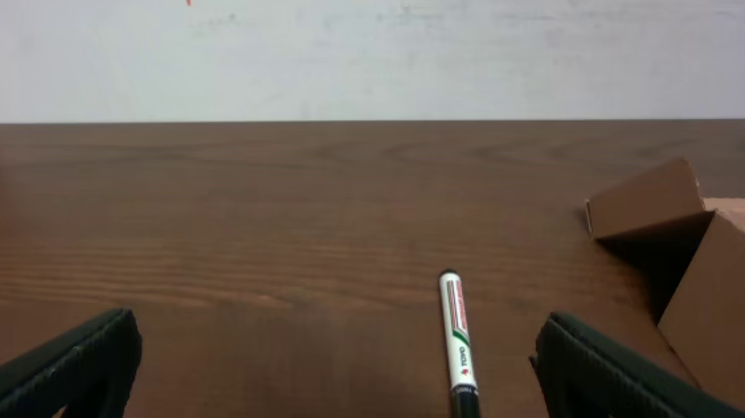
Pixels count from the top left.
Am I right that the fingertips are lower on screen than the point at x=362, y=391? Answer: No.
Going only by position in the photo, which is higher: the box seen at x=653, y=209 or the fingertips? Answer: In the photo, the box seen at x=653, y=209 appears higher than the fingertips.
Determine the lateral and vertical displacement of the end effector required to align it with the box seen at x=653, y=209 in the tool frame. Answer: You'd move 226 mm right and 77 mm down.
